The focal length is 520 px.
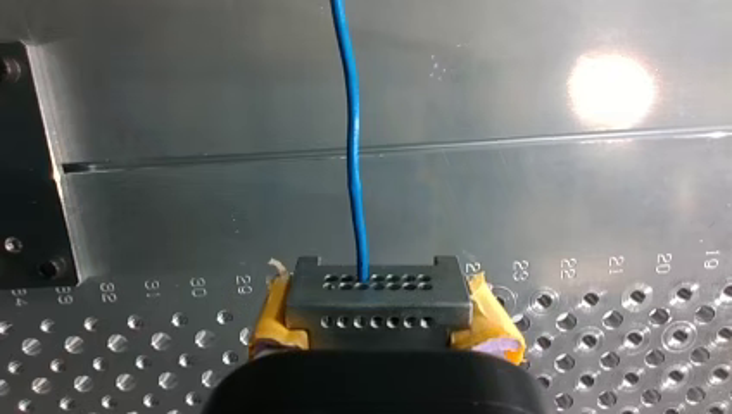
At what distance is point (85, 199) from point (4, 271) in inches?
1.91

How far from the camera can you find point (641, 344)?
23.1 cm

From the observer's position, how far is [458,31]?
0.20 meters

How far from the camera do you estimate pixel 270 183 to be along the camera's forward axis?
21.6 cm

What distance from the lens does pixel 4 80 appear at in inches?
7.93

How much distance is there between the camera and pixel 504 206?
216 millimetres

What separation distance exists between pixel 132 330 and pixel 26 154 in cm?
8.6

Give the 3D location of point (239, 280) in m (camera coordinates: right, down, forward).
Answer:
(-0.056, 0.026, 0.227)

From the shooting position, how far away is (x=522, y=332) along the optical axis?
231 millimetres

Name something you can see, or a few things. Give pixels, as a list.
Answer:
- blue cable [354,156]

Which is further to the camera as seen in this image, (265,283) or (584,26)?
(265,283)

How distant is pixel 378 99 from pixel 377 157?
2.3 centimetres

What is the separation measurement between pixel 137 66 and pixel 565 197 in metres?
0.18

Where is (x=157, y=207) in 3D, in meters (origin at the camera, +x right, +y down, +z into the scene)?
(-0.089, -0.006, 0.219)

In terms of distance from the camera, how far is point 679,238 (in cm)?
21.8

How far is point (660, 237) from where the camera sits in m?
0.22

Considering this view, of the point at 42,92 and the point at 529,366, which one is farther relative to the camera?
the point at 529,366
